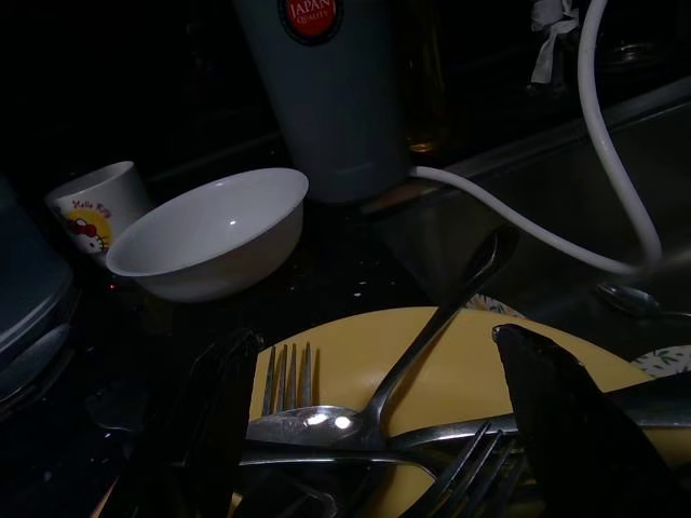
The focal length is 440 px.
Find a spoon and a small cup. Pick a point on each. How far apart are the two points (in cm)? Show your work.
Spoon: pixel (639, 304), depth ≈ 45.9 cm
Small cup: pixel (102, 202), depth ≈ 36.8 cm
Offset across the image ≈ 53.0 cm
Depth offset = 45.9 - 36.8 = 9.1 cm
Straight-line distance = √(offset across the image² + depth offset²) = √(53.0² + 9.1²) = 53.8 cm
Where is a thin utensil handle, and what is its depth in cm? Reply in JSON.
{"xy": [495, 250], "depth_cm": 22.1}
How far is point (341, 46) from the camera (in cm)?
31.8
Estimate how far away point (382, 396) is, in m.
0.17
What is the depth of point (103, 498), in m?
0.19
